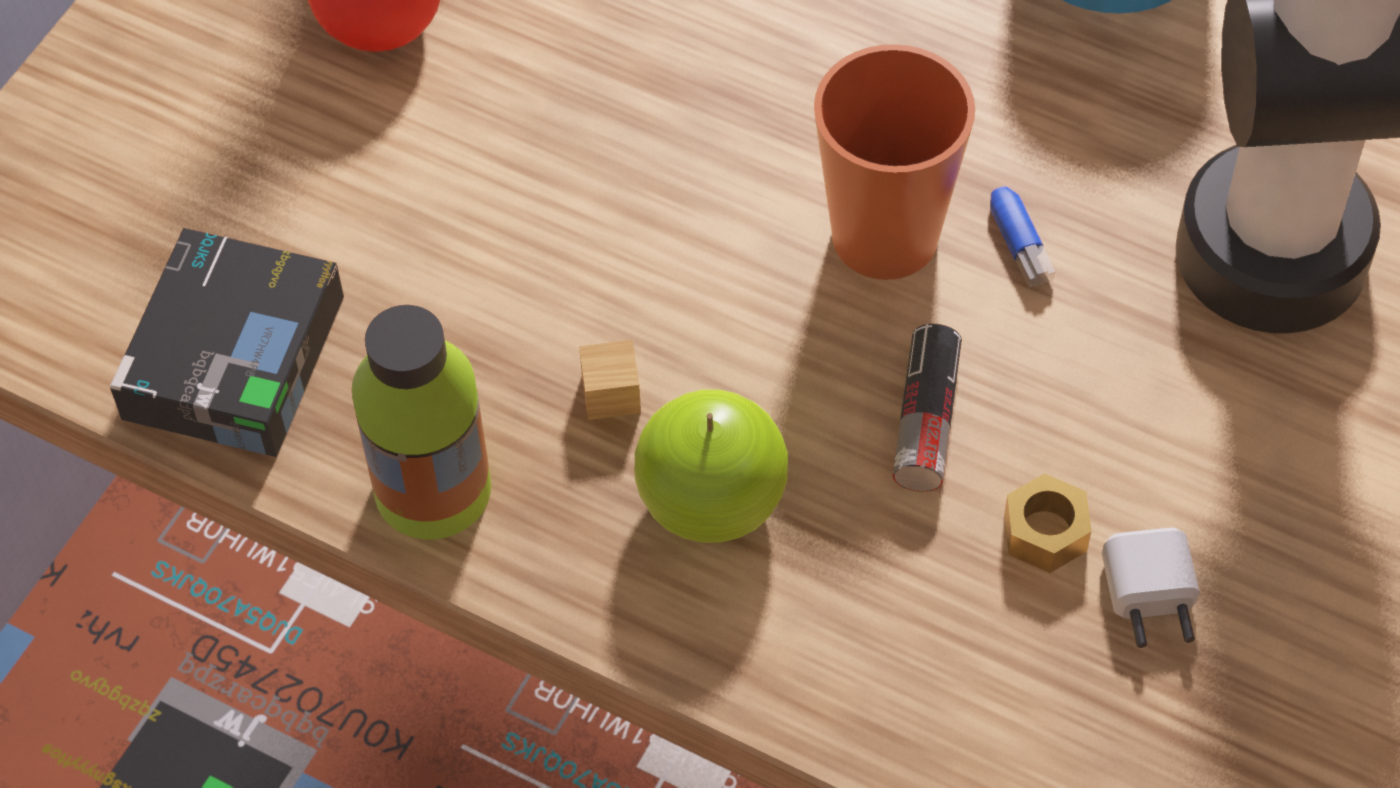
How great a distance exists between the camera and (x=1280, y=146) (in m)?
1.11

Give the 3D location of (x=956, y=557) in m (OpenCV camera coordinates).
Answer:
(0.104, 0.066, 1.132)

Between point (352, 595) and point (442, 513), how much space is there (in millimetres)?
995

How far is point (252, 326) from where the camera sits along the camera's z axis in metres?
1.16

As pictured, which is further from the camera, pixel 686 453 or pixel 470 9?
pixel 470 9

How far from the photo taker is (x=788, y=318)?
3.920ft

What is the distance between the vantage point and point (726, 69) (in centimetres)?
126.7

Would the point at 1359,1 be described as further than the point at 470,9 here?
No

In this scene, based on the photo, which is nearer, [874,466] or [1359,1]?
[1359,1]

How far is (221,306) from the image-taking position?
3.835 ft

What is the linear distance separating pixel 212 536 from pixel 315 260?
98.6cm

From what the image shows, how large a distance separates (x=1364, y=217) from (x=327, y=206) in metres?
0.45

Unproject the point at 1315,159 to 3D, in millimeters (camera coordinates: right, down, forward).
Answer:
(244, -93, 1107)

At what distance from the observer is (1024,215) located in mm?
1208

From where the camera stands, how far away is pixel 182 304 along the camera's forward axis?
1170 millimetres

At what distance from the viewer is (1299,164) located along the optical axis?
111.2 cm

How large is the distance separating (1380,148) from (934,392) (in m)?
0.25
